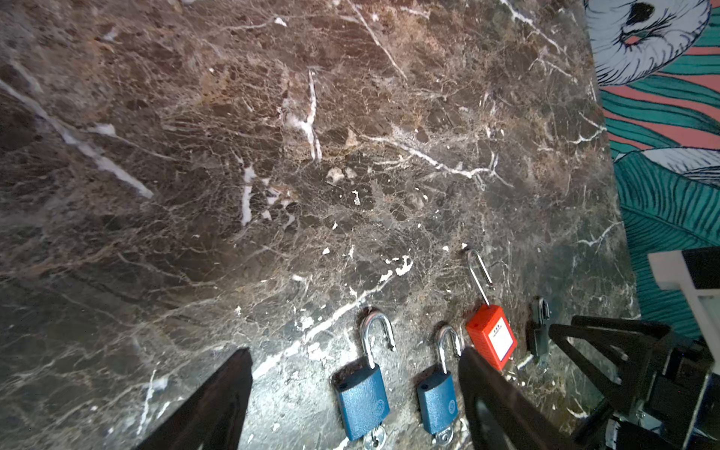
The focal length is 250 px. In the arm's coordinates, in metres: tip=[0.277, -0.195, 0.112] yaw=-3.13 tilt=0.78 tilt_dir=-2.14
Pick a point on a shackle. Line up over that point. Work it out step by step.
Shackle: pixel (376, 314)
Spot straight below the gripper: (283, 315)
Gap right in the image: about 0.074 m
Gap up in the image: about -0.006 m
Image right, in the arm's axes = (cos(yaw), sin(yaw)) = (cos(-3.13), sin(-3.13)) = (-1.000, -0.012)
Image up, in the arm's axes = (-sin(yaw), cos(yaw)) = (0.012, -1.000)
Move = gap right * image right + gap up * image up = 0.074 * (-1.000, -0.012) + (-0.006) * (0.012, -1.000) = (-0.074, 0.005) m
Target = tip + move = (0.277, -0.195) + (-0.074, 0.005) = (0.203, -0.190) m
Distance to move = sqrt((-0.074)^2 + 0.005^2) = 0.074 m
Already lined up (within 0.02 m)? 0.074 >= 0.02, so no
